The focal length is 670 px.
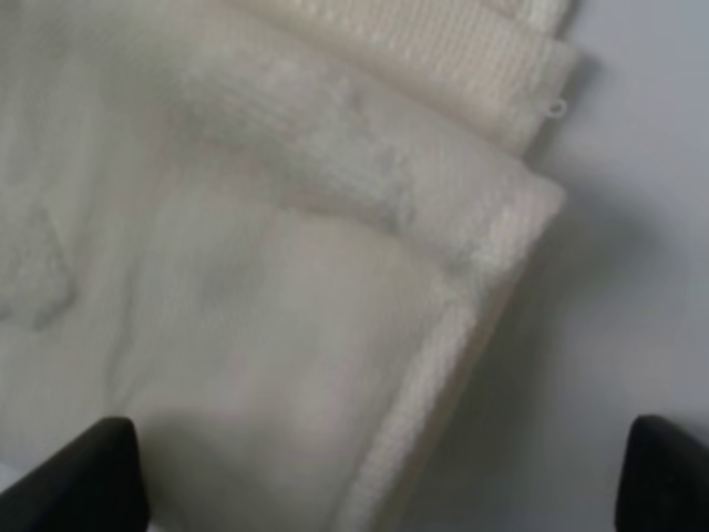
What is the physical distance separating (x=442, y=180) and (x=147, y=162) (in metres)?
0.051

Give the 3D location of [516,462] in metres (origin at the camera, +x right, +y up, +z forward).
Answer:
(0.030, -0.037, 0.129)

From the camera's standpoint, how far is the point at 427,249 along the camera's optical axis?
0.337ft

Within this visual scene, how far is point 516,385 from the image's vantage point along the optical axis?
12.5 cm

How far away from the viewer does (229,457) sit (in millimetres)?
119

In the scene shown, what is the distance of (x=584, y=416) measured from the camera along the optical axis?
0.123m

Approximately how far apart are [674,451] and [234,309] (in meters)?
0.073

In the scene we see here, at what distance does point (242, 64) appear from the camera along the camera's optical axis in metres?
0.100

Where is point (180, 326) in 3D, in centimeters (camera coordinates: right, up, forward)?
(-3.2, -1.0, 12.1)

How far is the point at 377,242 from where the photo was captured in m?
0.108

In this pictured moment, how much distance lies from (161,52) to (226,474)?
0.233 feet

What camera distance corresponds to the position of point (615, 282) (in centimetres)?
11.6

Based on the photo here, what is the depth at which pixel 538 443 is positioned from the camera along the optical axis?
12.7 centimetres

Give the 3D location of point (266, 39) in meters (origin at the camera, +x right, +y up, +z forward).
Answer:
(-0.014, 0.034, 0.101)

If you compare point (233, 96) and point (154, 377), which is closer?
point (233, 96)

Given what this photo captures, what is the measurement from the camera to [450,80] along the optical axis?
11.3 centimetres

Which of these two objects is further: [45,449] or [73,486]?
[45,449]

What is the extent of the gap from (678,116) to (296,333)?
7.1 cm

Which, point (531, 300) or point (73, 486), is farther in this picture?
point (531, 300)

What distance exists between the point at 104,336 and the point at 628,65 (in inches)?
3.97
